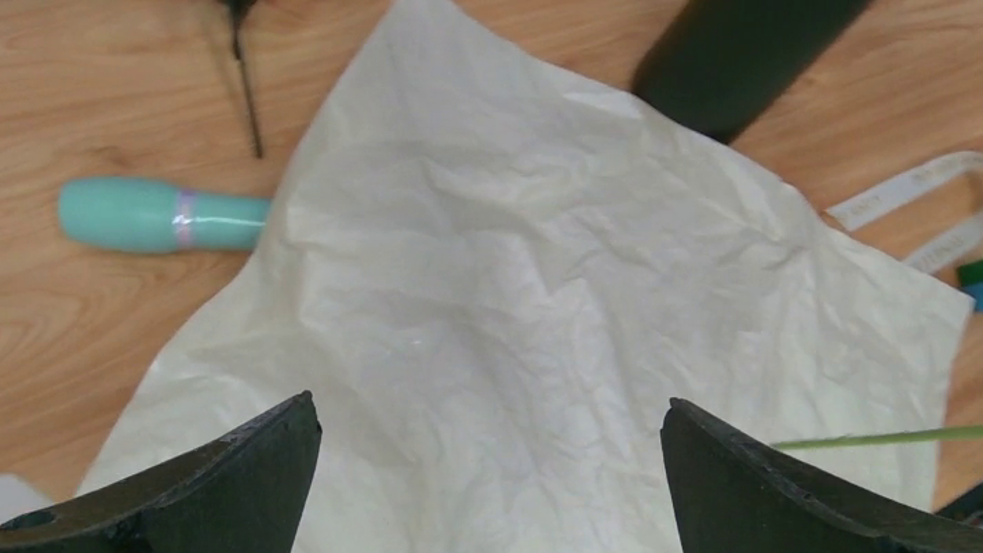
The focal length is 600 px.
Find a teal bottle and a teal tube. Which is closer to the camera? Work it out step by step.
Teal bottle: pixel (735, 48), depth ~ 37.5 cm
Teal tube: pixel (134, 214), depth ~ 34.1 cm
Depths: 34.1 < 37.5
Closer to the camera: teal tube
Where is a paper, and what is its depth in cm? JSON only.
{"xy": [535, 265], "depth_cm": 42.5}
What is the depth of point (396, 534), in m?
0.367
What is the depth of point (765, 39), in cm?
35.8
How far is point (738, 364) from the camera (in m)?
0.447
